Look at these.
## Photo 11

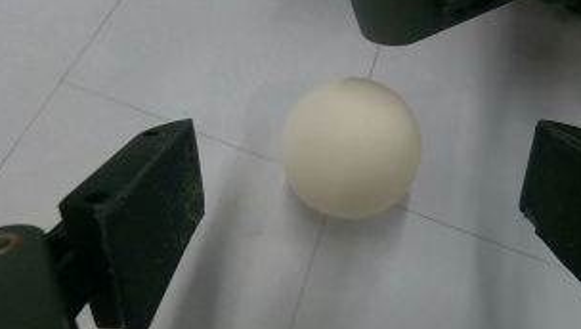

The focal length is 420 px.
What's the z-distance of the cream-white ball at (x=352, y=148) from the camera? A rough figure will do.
10 centimeters.
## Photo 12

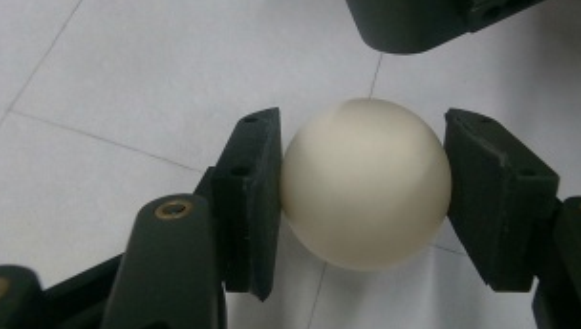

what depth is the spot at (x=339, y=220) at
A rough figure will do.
8 centimeters.
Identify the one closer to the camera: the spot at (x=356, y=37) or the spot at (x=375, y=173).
The spot at (x=375, y=173).
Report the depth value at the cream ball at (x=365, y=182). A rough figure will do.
7 centimeters.
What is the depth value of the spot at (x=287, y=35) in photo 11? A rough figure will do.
16 centimeters.
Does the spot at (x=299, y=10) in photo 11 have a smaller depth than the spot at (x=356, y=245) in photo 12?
Nope.
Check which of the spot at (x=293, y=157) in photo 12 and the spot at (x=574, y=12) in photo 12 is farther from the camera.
The spot at (x=574, y=12) in photo 12.
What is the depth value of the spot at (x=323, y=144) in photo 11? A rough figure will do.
11 centimeters.
